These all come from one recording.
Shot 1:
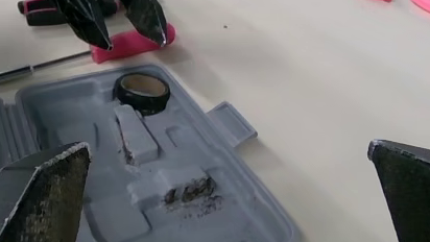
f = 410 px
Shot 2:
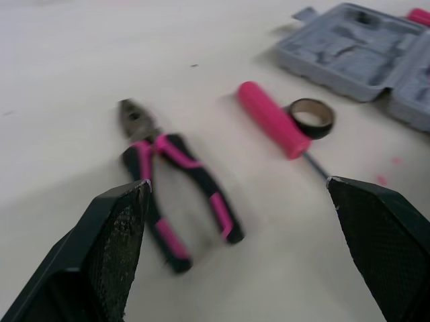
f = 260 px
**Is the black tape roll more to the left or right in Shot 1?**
left

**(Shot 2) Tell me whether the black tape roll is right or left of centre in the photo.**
right

